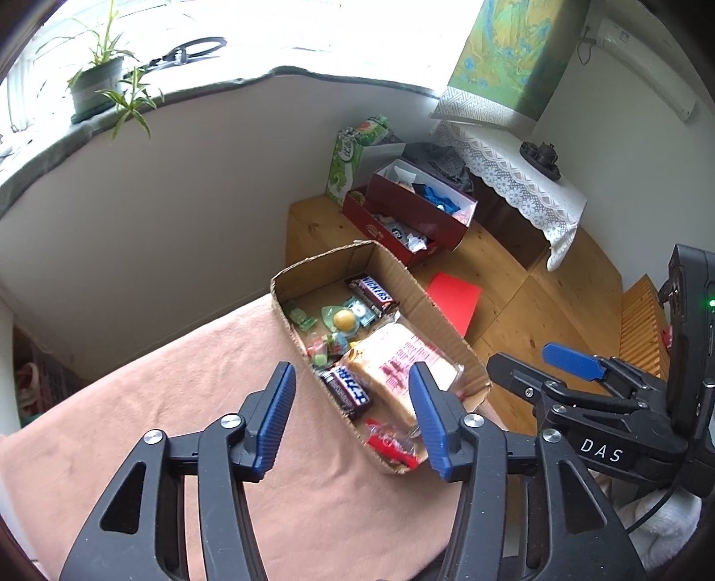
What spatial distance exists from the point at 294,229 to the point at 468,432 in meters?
0.90

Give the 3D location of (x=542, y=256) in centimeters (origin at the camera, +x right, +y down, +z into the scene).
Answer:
(91.7, -20.0, 108.7)

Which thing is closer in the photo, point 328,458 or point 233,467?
point 233,467

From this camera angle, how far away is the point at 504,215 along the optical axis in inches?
47.56

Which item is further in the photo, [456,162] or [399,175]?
[456,162]

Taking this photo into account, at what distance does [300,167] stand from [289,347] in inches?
24.42

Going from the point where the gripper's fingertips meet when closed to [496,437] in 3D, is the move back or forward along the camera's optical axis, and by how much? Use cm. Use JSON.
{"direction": "back", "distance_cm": 6.8}

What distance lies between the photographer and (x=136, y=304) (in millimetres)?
662

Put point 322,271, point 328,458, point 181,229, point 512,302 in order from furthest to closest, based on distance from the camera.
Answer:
1. point 512,302
2. point 181,229
3. point 322,271
4. point 328,458

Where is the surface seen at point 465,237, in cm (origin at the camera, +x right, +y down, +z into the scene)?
(43.4, -22.8, 97.1)

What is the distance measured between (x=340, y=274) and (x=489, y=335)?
21.95 inches

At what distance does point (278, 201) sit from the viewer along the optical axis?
2.634ft

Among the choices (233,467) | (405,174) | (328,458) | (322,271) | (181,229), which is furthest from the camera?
(405,174)

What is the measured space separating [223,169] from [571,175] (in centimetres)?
228.9

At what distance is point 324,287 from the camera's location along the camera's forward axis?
0.39m

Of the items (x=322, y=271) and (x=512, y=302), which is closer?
(x=322, y=271)

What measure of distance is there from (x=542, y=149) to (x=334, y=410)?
1.32 metres

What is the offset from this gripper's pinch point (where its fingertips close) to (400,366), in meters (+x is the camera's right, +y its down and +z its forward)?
(0.051, 0.038, 0.151)

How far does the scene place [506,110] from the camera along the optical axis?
1.08 metres

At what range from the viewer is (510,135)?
1179mm

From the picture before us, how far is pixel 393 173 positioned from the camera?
790mm

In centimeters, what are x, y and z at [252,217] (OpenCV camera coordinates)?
(-30.4, -24.4, 77.5)

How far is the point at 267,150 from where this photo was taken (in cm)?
62.5

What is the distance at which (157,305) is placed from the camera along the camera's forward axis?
2.413 feet

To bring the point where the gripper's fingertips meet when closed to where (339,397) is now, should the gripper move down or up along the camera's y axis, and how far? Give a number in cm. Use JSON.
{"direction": "down", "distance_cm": 7.5}

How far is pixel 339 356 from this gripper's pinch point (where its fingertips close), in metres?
0.20

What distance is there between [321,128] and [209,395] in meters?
0.72
